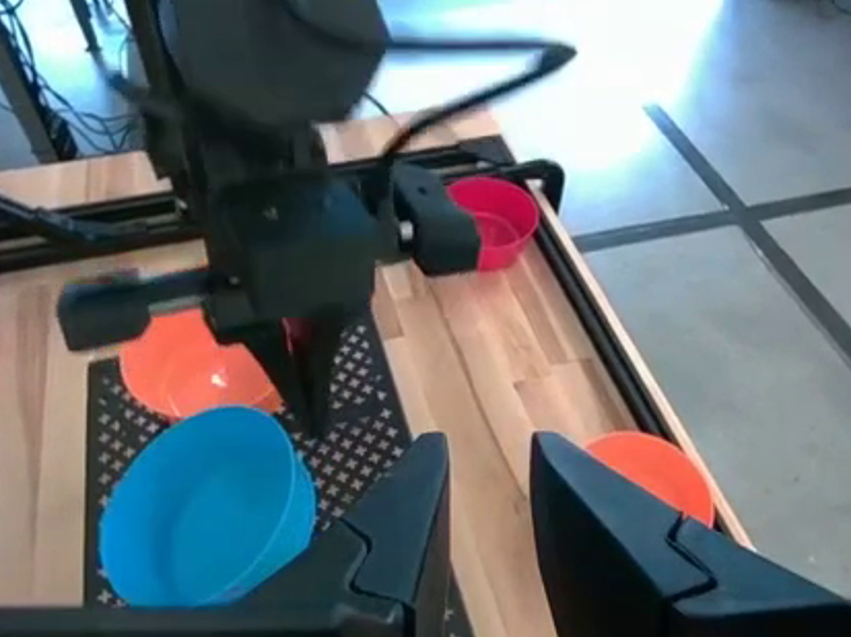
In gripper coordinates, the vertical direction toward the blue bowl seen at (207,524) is down.
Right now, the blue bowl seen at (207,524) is 347mm from the gripper tips.
